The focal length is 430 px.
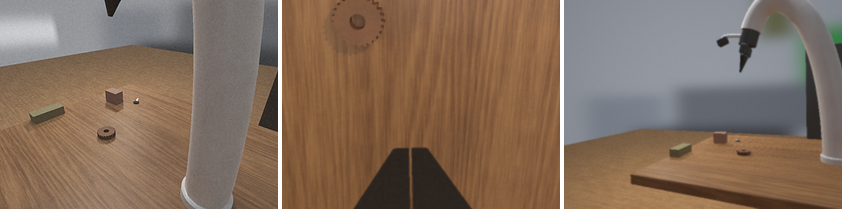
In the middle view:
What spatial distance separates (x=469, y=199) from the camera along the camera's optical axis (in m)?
0.494

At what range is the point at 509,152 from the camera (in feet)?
1.542

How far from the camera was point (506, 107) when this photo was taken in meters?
0.449

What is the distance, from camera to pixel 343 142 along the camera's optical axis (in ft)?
1.533

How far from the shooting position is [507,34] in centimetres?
41.9

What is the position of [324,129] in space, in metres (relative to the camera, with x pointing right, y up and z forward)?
(-0.104, -0.027, 0.461)

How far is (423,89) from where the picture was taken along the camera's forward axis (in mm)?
442

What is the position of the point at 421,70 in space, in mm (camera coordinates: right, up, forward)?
(0, 35, 434)

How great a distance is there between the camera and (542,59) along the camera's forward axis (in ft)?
1.407

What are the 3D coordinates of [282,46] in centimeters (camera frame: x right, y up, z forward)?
(-14.0, 5.8, 42.6)

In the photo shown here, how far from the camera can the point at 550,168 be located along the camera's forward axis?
477mm

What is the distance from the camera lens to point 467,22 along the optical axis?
1.361 ft
